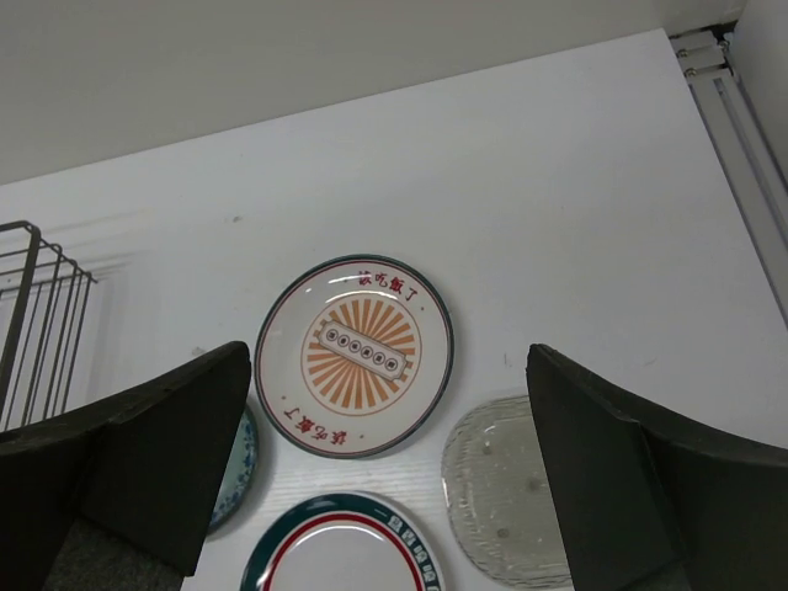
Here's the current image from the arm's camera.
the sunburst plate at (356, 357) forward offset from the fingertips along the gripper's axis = 17.6 cm
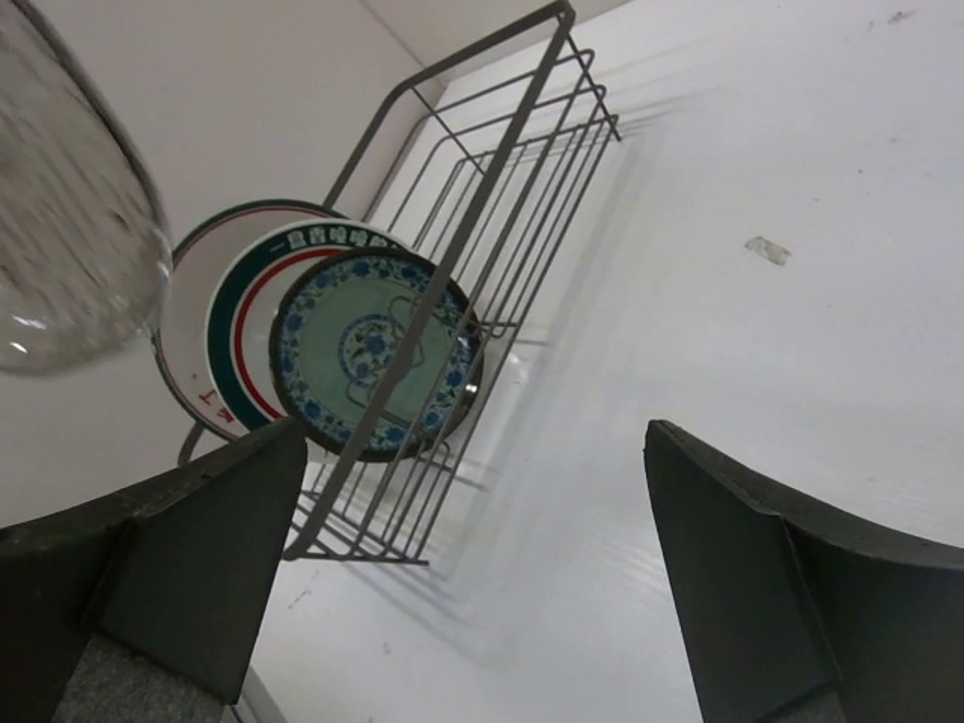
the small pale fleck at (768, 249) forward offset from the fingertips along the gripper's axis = 18.1 cm
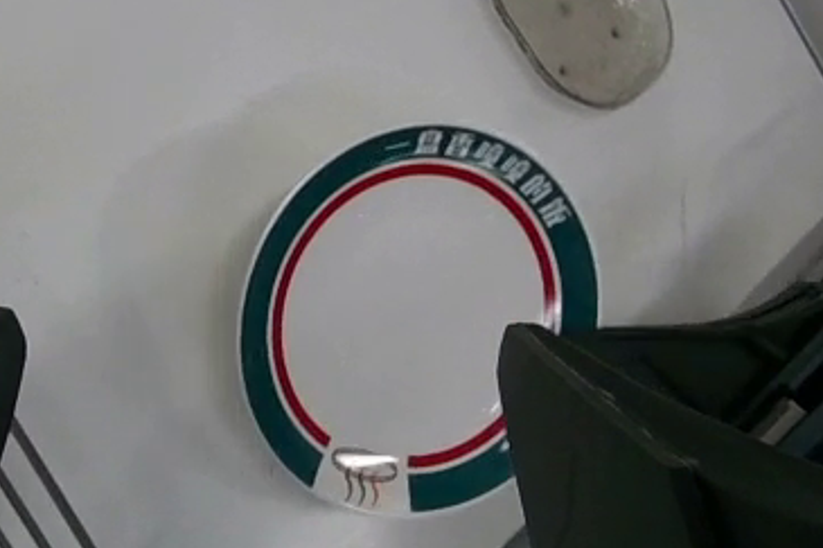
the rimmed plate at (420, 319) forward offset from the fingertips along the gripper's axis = 18.0 cm
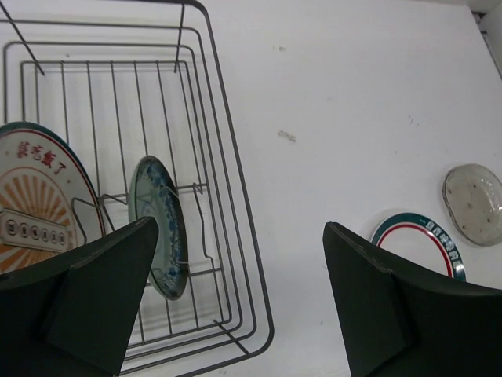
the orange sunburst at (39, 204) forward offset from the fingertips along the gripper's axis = 8.3 cm
